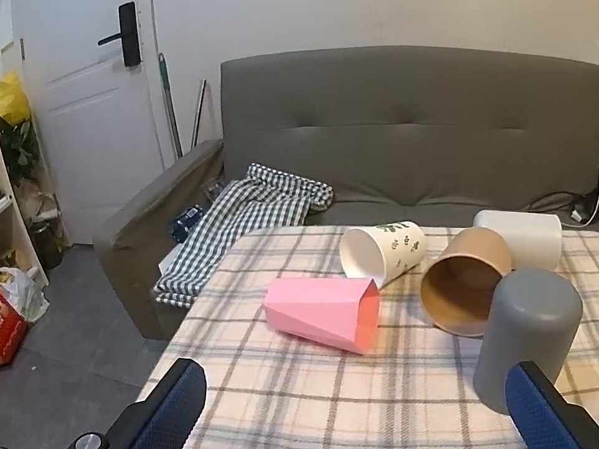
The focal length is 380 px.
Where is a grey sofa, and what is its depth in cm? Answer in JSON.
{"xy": [405, 129], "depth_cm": 101.7}
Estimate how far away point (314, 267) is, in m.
0.466
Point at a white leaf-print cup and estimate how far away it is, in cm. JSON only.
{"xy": [382, 250], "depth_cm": 38.3}
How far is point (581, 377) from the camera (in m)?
0.290
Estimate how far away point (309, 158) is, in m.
1.089
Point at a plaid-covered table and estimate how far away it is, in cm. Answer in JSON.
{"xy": [368, 409], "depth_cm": 28.7}
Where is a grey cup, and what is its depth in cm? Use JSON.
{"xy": [528, 335], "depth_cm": 23.0}
